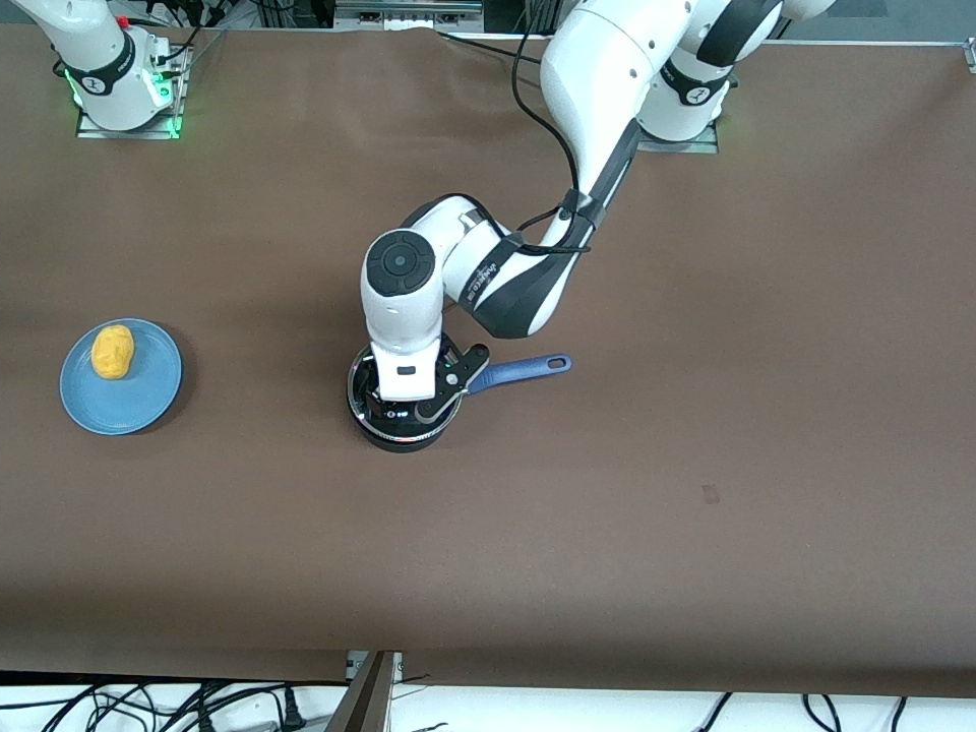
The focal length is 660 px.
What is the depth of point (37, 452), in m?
1.062
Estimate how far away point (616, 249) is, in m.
1.179
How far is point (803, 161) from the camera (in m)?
1.238
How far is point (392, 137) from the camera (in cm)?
124.5
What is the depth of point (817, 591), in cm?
99.7
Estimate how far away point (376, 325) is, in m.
0.706
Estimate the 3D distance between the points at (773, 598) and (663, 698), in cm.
22.6
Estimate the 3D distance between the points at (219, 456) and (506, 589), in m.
0.492
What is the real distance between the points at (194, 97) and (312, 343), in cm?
56.5
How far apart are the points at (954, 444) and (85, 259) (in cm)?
148.8
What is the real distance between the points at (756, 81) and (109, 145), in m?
1.255
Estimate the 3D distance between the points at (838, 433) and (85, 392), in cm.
122.8
